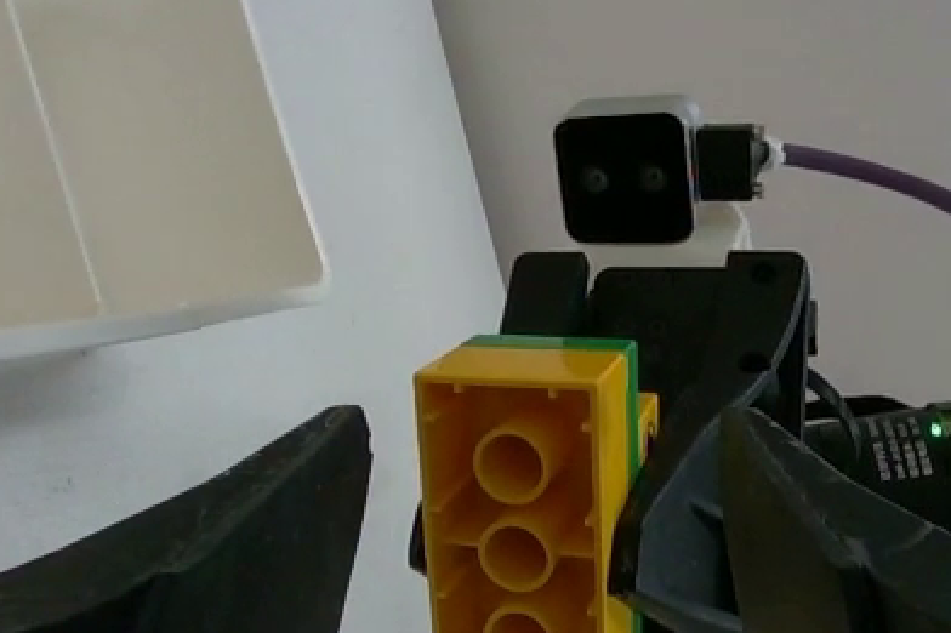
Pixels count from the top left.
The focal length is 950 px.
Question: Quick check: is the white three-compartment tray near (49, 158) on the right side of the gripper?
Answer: no

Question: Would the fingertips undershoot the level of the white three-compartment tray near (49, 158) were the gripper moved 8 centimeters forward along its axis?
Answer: yes

